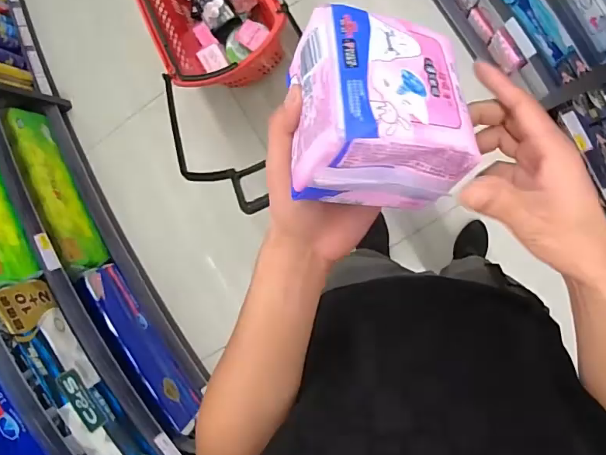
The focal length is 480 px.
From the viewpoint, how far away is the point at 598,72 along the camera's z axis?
712mm

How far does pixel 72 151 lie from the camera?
4.884ft

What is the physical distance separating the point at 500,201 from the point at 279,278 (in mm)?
178

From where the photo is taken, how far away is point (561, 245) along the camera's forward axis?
25.2cm

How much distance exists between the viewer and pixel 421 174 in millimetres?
278

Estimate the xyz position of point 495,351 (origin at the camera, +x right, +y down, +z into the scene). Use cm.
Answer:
(15.9, 10.5, 36.8)

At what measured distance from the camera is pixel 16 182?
44.39 inches

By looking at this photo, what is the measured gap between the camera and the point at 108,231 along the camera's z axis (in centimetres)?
145.1

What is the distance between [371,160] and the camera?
257mm

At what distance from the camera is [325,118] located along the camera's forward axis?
0.830ft

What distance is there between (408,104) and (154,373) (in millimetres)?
1176

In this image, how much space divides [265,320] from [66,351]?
0.875 meters

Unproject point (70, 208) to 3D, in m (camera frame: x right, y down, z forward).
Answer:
(-0.699, -0.050, 1.313)

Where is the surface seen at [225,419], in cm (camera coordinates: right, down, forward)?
(-6.6, 15.5, 36.5)

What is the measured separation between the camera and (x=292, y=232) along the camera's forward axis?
341 mm
